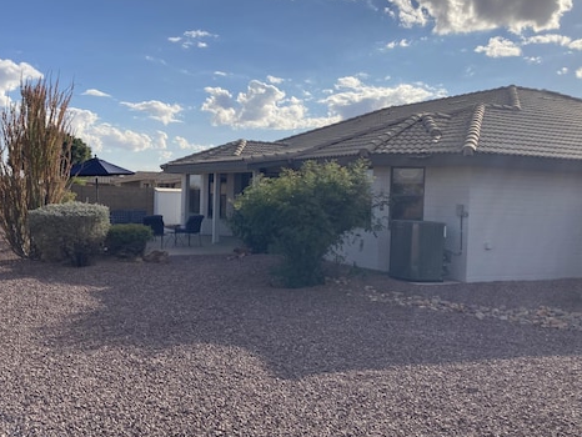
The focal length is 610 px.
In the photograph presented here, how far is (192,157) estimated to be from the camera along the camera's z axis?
21950 mm

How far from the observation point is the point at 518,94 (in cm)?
1768

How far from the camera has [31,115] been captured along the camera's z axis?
13.7m

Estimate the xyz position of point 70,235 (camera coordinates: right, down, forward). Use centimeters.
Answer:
(-449, 34, 1239)

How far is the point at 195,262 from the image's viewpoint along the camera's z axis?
1413 cm

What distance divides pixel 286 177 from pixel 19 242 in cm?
668

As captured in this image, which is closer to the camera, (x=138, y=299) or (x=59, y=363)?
(x=59, y=363)

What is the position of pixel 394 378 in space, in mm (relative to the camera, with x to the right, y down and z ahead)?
(1008, 1571, 6004)

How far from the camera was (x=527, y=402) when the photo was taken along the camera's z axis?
5463 mm

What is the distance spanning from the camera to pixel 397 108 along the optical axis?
71.3 ft

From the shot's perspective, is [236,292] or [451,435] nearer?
[451,435]

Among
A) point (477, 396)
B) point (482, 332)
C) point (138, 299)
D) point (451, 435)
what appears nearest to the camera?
point (451, 435)

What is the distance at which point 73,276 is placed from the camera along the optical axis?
38.4 feet

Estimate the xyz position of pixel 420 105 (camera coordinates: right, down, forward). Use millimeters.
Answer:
(4363, -3816, 20680)

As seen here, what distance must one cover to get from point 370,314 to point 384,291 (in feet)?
6.15

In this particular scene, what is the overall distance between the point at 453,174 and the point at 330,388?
300 inches

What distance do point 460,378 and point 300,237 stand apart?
4.89m

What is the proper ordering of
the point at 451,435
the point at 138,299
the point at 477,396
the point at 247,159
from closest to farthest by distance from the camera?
the point at 451,435 → the point at 477,396 → the point at 138,299 → the point at 247,159

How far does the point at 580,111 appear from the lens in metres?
17.4

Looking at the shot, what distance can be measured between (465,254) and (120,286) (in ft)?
21.5

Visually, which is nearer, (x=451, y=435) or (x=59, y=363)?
(x=451, y=435)

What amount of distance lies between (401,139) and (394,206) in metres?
1.51

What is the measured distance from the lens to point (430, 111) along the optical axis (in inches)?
700
